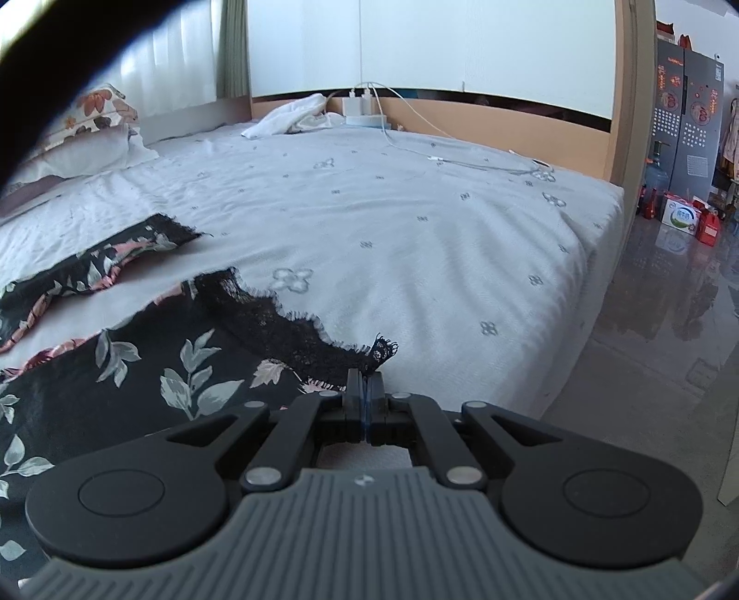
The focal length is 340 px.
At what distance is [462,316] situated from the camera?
0.756ft

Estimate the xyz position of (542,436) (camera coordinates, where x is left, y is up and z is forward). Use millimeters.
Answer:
(-40, -33, 66)

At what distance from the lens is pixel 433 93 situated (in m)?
0.820

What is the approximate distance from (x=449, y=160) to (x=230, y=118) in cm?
142.1

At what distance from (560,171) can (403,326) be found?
586 millimetres

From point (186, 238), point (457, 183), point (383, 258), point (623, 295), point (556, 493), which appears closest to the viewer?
point (556, 493)

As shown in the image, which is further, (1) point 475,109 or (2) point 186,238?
(1) point 475,109

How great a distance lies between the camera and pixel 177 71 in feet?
4.024

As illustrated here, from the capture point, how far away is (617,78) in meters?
0.473

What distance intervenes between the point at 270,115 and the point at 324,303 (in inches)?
39.31

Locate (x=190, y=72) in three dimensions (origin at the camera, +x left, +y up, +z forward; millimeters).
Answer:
(861, 1081, 1275)

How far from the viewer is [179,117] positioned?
1349mm

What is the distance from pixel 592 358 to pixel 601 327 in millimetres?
205

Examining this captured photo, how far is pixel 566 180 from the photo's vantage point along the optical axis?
1.770ft

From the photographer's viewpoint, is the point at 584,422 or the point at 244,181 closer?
the point at 244,181

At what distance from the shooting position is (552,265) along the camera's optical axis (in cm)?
27.9

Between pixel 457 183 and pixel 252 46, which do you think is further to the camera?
pixel 252 46

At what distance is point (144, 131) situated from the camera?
1.258 metres

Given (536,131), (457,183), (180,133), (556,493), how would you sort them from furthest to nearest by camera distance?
(180,133) > (536,131) > (457,183) > (556,493)

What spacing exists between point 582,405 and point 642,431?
211 mm

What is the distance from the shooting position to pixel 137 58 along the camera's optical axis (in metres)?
1.050

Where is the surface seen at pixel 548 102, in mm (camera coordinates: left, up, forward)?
(-413, 432, 615)

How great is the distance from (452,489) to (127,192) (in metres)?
0.808
